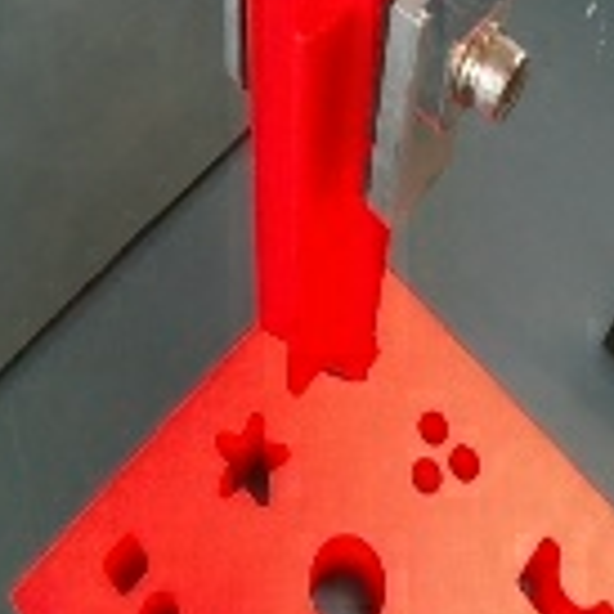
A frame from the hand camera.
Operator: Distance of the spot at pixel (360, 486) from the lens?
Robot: Around 0.352m.
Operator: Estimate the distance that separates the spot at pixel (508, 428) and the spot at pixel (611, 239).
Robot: Around 0.167m.
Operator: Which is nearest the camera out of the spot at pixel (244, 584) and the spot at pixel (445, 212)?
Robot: The spot at pixel (244, 584).
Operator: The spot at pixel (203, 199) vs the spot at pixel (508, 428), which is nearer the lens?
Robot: The spot at pixel (508, 428).
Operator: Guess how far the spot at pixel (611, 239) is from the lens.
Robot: Around 0.472m.
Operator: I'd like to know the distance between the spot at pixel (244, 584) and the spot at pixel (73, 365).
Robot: Around 0.166m.
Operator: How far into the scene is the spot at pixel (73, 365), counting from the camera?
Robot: Around 0.431m.
